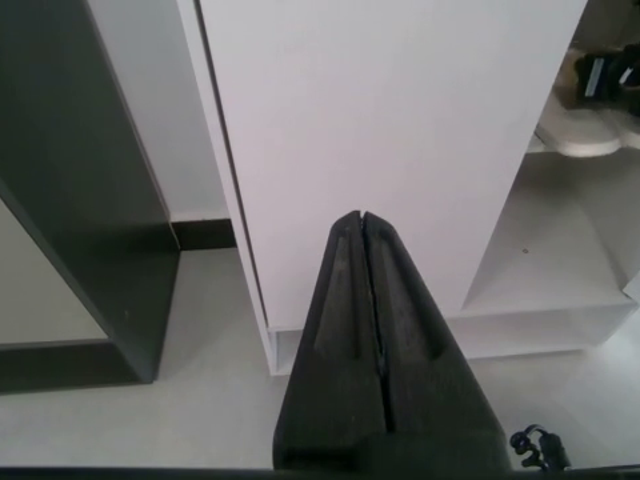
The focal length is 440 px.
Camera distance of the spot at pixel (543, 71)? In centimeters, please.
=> 18.5 centimeters.
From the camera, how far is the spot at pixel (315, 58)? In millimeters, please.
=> 175 millimeters.
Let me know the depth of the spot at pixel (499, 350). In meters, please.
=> 0.388 meters.
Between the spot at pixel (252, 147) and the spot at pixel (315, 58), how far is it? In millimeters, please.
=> 52 millimeters.
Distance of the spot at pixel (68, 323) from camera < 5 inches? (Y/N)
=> N.
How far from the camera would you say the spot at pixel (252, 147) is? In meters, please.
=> 0.206 meters.
